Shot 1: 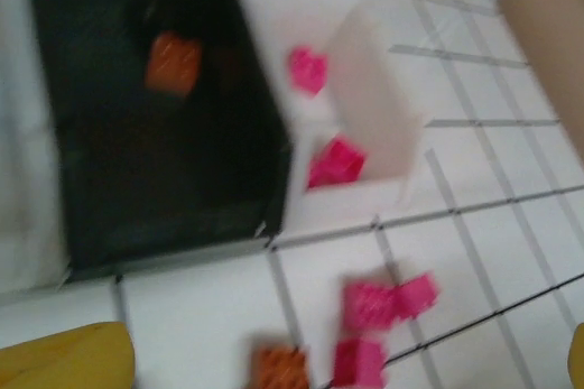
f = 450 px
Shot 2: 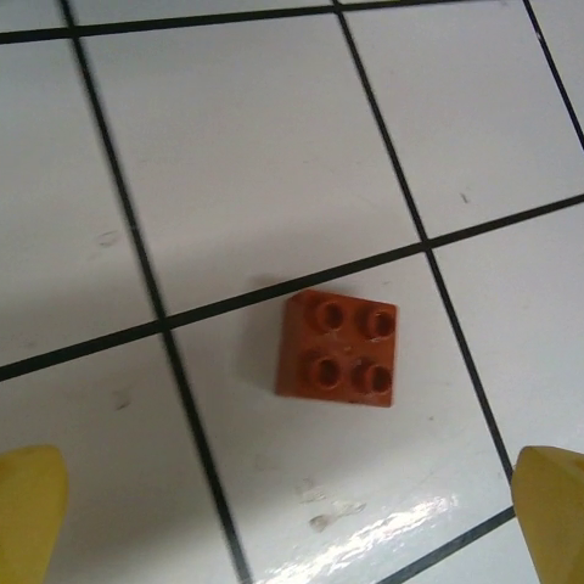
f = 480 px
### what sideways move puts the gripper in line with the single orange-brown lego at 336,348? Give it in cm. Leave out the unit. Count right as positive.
1.4

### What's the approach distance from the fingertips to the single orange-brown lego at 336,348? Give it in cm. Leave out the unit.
5.0

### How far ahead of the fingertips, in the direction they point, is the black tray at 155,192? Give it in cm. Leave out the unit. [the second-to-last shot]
18.2

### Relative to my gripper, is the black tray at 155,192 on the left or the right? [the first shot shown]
left

